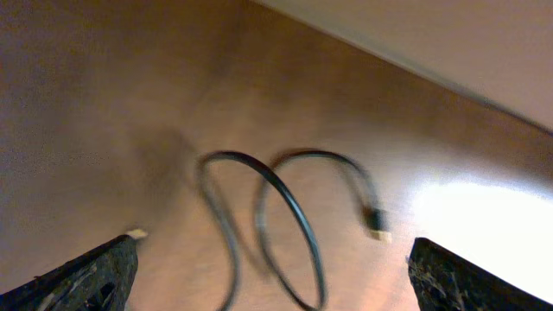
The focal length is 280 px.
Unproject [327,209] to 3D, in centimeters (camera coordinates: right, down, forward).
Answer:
(5.2, 5.5, 27.9)

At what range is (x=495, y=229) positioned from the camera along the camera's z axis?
10.65 inches

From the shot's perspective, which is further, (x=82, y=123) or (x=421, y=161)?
(x=82, y=123)

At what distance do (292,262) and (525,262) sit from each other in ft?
0.737

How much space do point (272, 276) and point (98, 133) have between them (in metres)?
0.235

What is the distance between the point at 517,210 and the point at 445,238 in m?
0.074

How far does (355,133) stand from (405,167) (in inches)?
2.33

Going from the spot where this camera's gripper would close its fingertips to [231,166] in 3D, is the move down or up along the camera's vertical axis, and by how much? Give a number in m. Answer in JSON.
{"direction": "up", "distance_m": 0.023}

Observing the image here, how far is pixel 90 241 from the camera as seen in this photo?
0.294 m

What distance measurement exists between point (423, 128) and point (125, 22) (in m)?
0.325

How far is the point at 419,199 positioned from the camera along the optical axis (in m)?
0.274

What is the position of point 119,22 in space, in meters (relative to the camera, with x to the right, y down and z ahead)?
(-0.164, -0.140, 0.294)

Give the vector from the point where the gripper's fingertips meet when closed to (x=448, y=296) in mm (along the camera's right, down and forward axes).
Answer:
(49, 5, -17)

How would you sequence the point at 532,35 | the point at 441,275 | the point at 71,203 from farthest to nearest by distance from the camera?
the point at 71,203 > the point at 532,35 > the point at 441,275

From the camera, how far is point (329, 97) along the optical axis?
0.918 feet

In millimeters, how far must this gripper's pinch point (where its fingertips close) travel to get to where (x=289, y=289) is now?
212

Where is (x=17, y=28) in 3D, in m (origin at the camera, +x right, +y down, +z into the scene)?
(-0.277, -0.136, 0.301)

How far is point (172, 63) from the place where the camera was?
29.0cm

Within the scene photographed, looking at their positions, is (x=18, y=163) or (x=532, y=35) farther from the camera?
(x=18, y=163)

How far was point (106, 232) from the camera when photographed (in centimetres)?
29.3

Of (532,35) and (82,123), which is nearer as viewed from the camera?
(532,35)

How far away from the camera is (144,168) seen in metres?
0.291

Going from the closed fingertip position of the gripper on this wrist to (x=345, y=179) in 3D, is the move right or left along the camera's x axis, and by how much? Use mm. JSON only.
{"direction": "right", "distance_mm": 70}

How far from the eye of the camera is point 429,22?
203 millimetres

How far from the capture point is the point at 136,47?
293 mm

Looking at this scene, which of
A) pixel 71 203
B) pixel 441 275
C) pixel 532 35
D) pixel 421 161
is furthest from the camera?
pixel 71 203

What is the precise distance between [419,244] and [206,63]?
0.853ft
